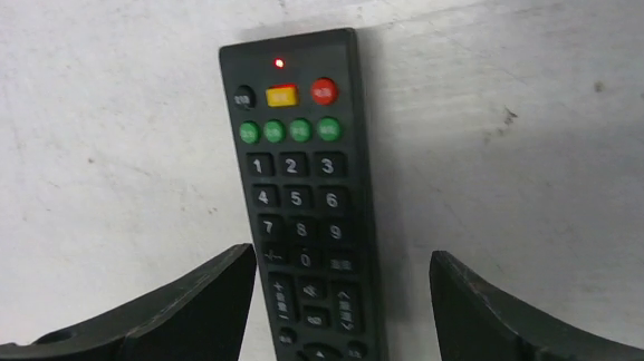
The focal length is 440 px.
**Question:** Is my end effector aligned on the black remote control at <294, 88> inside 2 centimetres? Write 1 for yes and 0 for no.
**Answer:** 0

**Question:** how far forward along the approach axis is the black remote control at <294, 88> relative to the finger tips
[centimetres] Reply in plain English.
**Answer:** 2.6 centimetres ahead.

